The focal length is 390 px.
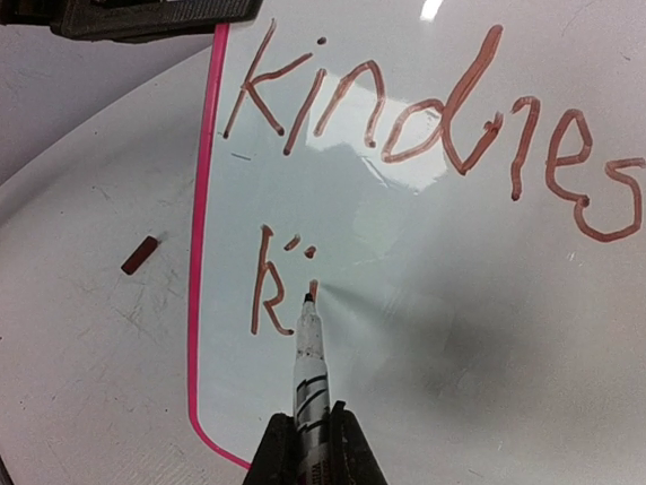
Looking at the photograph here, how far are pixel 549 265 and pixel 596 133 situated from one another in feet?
0.152

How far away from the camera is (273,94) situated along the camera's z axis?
13.5cm

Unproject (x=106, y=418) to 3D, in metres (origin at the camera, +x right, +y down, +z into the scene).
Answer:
(-0.165, 0.137, 0.246)

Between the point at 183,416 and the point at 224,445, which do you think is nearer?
the point at 224,445

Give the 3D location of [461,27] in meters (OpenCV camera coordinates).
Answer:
(0.045, -0.068, 0.106)

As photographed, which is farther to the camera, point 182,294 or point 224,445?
point 182,294

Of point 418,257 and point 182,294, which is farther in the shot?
point 182,294

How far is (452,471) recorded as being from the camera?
0.155 metres

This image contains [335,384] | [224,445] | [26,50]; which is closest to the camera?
[335,384]

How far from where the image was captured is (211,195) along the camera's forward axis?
158mm

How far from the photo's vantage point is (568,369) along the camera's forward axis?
4.84 inches

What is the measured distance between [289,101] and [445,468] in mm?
173

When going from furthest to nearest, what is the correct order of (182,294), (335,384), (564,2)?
(182,294), (335,384), (564,2)

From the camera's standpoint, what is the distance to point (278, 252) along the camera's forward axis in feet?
0.505

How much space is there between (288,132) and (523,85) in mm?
83

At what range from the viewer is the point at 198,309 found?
0.590 feet

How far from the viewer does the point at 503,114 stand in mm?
110

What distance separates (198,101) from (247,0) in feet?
1.414

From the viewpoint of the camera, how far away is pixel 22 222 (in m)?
0.387

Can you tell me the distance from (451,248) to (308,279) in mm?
56

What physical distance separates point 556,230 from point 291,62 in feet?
0.355

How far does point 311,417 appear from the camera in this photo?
0.087 m

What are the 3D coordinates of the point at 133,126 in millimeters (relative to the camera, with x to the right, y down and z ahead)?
(-266, -163, 487)
